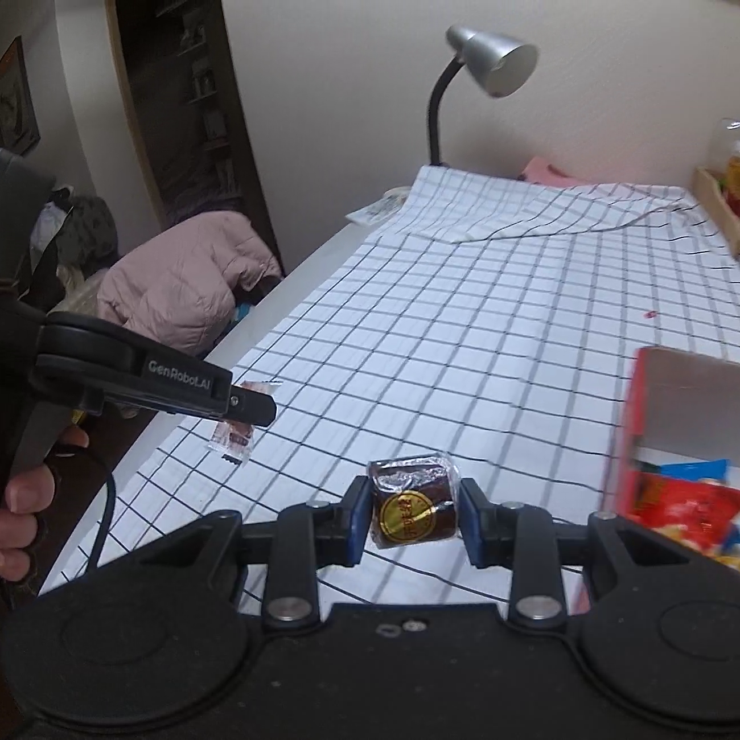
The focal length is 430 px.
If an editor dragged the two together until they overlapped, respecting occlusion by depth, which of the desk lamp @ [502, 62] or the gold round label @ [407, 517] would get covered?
The desk lamp.
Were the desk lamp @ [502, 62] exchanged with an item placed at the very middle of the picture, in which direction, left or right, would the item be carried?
Right.
